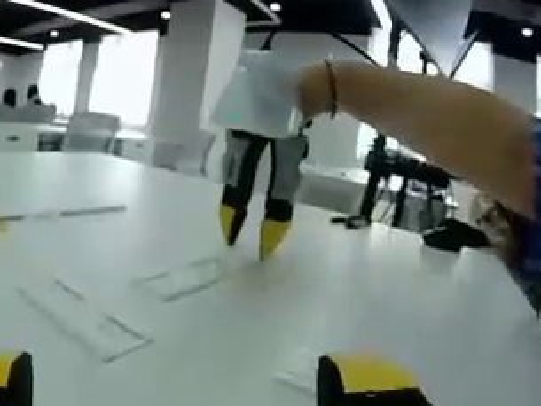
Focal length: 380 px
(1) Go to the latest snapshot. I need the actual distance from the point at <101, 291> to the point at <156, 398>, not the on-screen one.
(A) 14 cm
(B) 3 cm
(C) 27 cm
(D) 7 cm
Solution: (A)
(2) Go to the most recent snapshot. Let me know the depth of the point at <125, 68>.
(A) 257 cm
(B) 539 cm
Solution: (B)
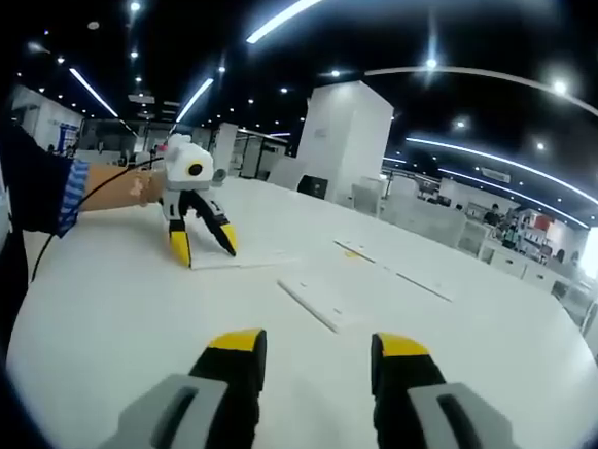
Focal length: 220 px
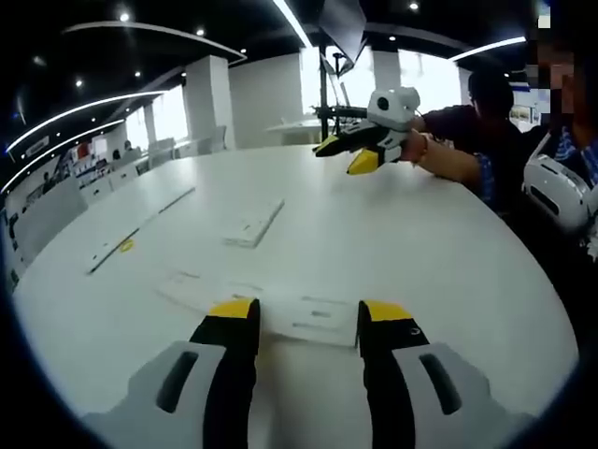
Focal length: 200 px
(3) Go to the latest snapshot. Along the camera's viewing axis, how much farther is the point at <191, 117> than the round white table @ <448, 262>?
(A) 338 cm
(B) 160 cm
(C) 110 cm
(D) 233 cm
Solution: (A)
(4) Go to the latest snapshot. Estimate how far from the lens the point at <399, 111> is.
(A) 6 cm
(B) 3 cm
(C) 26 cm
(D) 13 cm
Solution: (C)
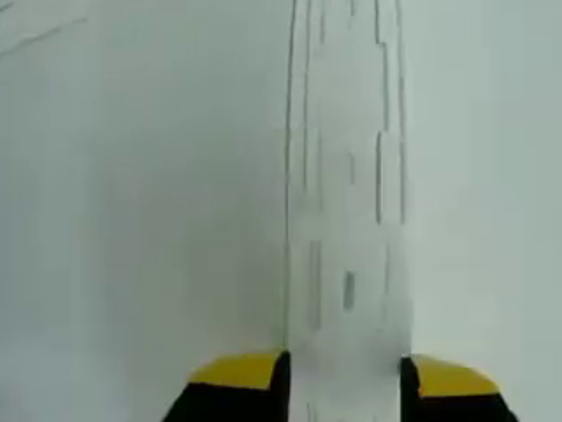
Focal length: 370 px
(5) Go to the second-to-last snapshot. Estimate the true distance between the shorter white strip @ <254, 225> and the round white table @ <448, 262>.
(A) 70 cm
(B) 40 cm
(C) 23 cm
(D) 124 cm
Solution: (C)
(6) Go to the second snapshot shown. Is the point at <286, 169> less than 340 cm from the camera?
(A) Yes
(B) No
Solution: (A)
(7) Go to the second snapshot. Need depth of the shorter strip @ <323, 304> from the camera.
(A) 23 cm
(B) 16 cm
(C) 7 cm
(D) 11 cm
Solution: (A)
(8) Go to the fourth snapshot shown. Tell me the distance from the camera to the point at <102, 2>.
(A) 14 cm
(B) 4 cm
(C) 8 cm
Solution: (A)
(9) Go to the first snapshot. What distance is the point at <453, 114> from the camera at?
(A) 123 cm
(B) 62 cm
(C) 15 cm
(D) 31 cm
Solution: (D)
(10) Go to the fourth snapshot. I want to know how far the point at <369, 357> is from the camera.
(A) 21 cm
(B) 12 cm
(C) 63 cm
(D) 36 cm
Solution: (B)
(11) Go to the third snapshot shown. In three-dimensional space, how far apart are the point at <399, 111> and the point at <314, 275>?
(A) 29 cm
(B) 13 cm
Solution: (A)
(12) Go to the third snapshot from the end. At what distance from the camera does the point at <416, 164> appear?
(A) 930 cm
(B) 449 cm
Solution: (B)
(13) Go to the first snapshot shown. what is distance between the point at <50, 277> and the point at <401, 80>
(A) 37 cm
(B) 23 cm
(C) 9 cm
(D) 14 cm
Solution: (A)
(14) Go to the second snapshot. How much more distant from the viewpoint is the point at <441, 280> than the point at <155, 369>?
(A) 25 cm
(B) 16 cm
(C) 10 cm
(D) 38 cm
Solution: (A)
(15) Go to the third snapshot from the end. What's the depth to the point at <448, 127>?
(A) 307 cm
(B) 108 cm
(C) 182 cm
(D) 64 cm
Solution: (A)
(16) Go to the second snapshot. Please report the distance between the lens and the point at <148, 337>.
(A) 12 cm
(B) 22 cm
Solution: (A)
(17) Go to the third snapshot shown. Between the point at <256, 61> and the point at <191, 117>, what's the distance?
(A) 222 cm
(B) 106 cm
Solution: (A)
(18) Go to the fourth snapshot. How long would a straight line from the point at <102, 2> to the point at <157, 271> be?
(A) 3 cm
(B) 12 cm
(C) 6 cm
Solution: (B)
